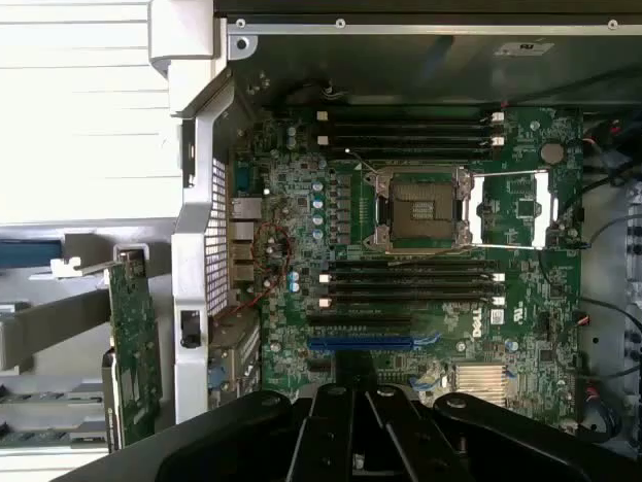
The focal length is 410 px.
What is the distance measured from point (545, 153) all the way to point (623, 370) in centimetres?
21.9

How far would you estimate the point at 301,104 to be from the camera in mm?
352

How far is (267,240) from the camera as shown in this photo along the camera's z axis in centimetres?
35.9

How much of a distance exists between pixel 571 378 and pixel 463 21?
32.6 centimetres

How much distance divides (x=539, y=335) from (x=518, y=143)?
6.84 inches

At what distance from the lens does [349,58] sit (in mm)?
269

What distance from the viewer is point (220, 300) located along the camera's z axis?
30.1cm

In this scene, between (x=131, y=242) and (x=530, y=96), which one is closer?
(x=530, y=96)

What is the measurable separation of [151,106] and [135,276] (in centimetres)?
15.8

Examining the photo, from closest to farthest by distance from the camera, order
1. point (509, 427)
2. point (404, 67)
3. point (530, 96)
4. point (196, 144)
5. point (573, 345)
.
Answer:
point (509, 427) → point (196, 144) → point (404, 67) → point (530, 96) → point (573, 345)

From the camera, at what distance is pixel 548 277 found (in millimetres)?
364

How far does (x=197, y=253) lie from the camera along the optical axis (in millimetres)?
206

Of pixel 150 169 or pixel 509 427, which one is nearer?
pixel 509 427

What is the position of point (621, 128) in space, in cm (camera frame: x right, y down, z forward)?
(24.0, -9.0, 32.3)

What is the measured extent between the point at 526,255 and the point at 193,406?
304 mm

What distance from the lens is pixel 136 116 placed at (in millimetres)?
370

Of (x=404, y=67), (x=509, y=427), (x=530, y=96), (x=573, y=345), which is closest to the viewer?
(x=509, y=427)

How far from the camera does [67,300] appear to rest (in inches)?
12.31

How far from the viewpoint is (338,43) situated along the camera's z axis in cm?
22.8

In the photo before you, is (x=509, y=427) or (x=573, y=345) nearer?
(x=509, y=427)

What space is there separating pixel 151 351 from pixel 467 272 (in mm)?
286

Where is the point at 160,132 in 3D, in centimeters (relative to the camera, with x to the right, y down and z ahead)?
(-14.7, -9.9, 37.0)

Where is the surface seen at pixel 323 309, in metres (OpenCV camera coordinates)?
(0.002, 0.061, 0.361)
